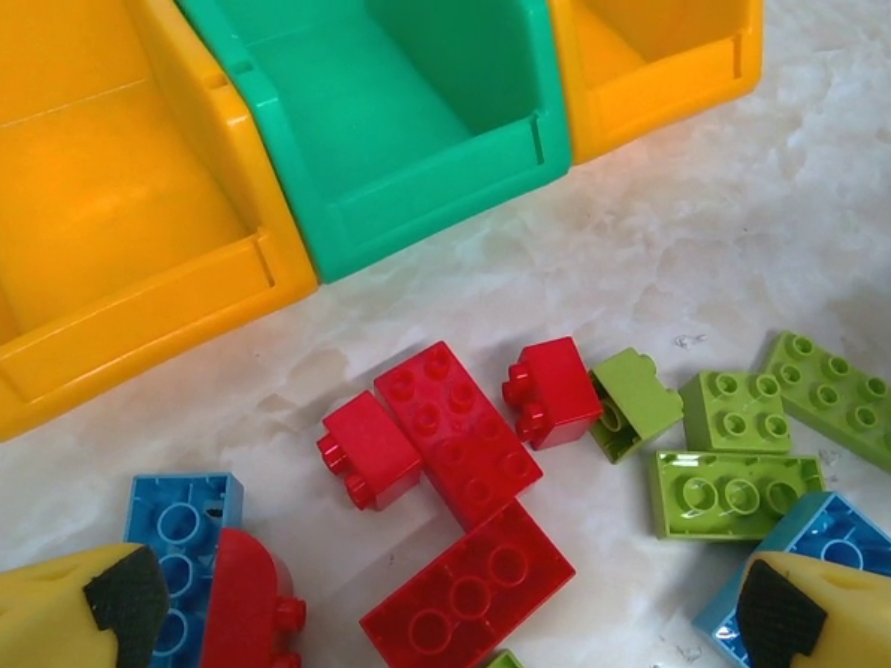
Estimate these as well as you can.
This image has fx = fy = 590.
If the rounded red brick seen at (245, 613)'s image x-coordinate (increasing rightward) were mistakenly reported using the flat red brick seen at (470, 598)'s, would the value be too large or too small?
too large
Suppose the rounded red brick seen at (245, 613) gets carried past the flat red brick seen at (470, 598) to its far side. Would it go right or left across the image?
right
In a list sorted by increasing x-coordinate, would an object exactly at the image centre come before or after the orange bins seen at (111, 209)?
after
